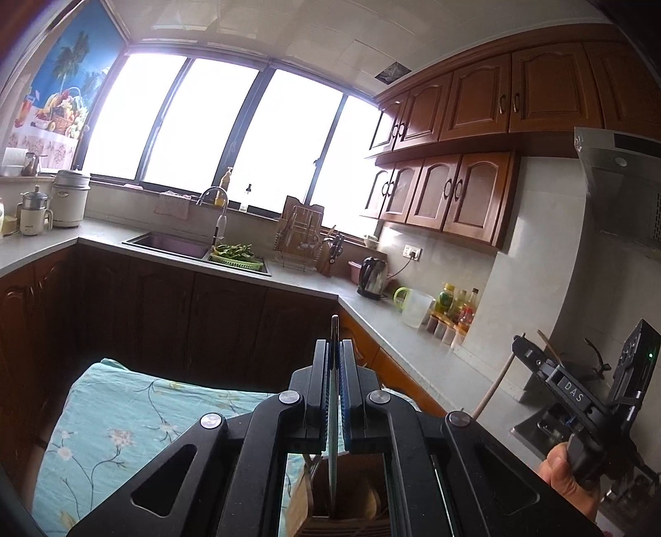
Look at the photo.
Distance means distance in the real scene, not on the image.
Operator: Compute the norm of the vector from the spot at (378, 276) to the spot at (495, 148). Reply in plain English.
Robot: From the spot at (378, 276) to the spot at (495, 148) it is 100 cm.
Operator: i need the depth for the spot at (222, 104)
Reply in plain English.
Robot: The spot at (222, 104) appears at a camera distance of 131 cm.
Operator: Range to the spot at (495, 148)? Reply in plain English.
Robot: The spot at (495, 148) appears at a camera distance of 85 cm.
Operator: The spot at (389, 362) vs the spot at (378, 276): is the first one nearer the camera?
Robot: Yes.
Operator: If I'm looking through this camera, how far away is the spot at (348, 304)? Reply in plain English.
Robot: The z-distance from the camera to the spot at (348, 304) is 116 cm.
Operator: Camera-to-spot at (479, 329) range? Reply in plain English.
Robot: The distance from the camera to the spot at (479, 329) is 92 cm.
